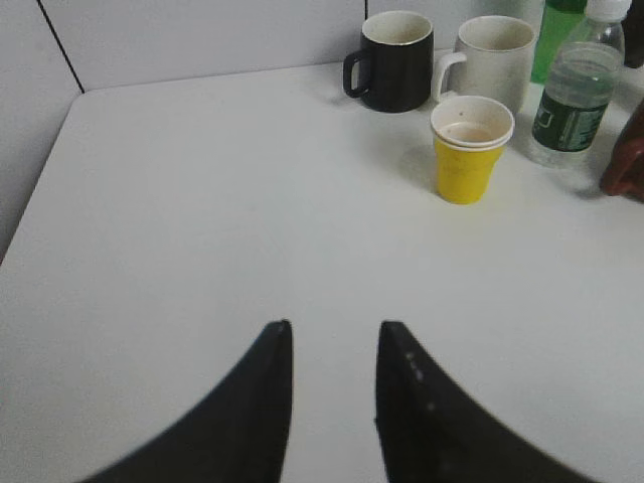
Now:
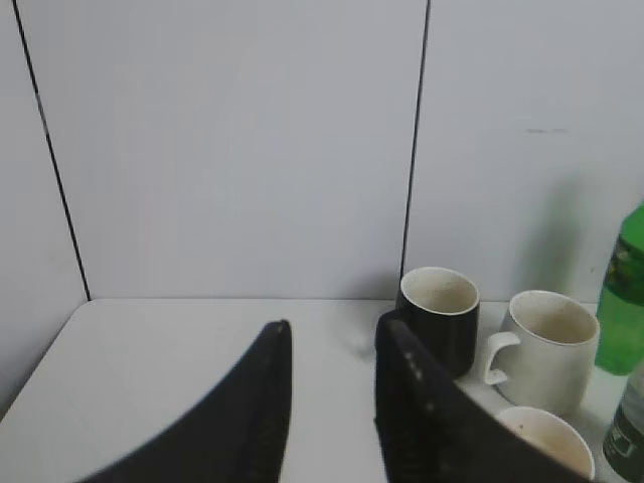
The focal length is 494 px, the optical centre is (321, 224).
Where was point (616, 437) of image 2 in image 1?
[540, 114]
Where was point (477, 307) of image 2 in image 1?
[431, 35]
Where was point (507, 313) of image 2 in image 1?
[457, 38]
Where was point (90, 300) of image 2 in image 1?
[83, 92]
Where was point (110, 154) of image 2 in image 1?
out of view
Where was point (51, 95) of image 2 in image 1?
out of view
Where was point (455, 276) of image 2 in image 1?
[411, 15]
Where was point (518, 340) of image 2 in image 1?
[466, 57]
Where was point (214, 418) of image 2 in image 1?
on the gripper
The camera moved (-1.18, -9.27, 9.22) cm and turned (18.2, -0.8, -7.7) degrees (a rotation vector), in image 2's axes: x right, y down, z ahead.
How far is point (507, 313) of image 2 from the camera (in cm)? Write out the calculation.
Match in image 1: (457, 38)
Lens distortion: small
Corrected for the turn = (457, 38) rotated by (-18.2, 0.8, 7.7) degrees = (469, 221)
Disparity in y = 221 - 313 = -92 px
Pixels from centre = 221 - 224 = -3 px
Depth = (focal length × move down - pixels from centre × move ahead) / disparity = (494 × (-9.27) - (-3) × 9.22) / (-92) = (-4579.38 - (-27.66)) / (-92) = -4551.72 / (-92) = 49.5 cm
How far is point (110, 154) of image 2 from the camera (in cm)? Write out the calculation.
Match in image 1: out of view, so can't triangulate
Depth by eye ≈ 54.8 cm
